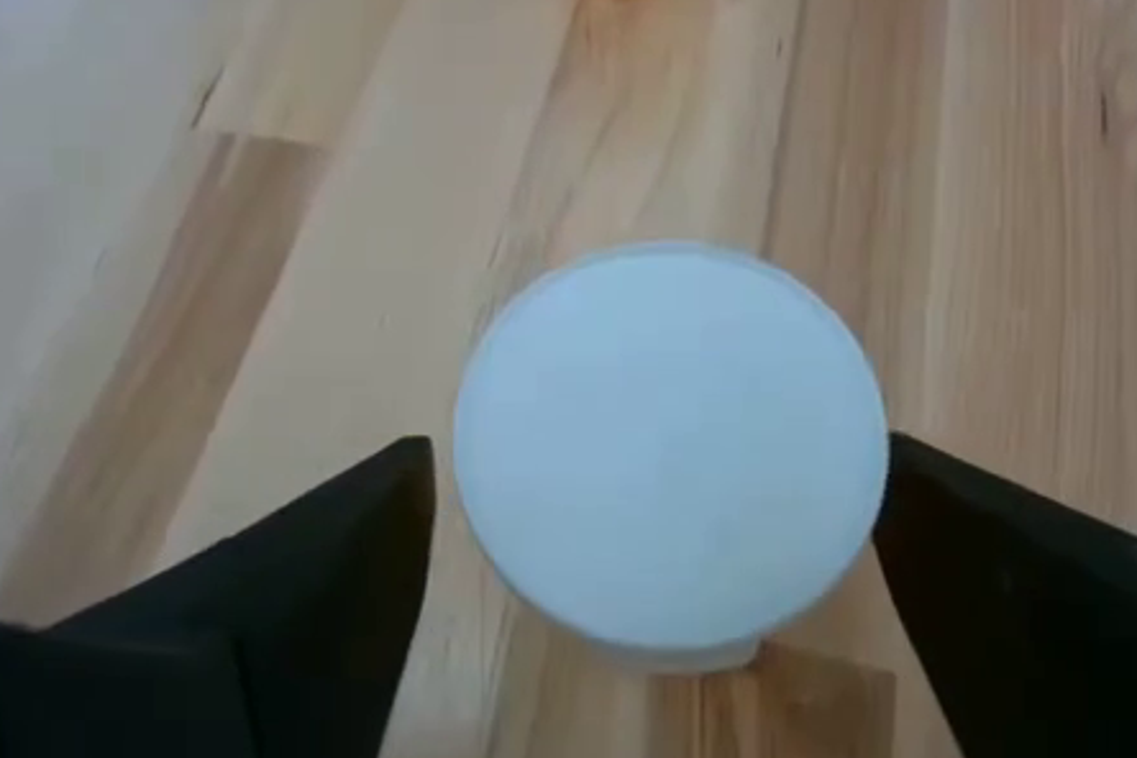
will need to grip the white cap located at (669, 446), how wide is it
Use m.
0.043 m
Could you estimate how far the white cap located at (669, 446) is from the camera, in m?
0.082 m
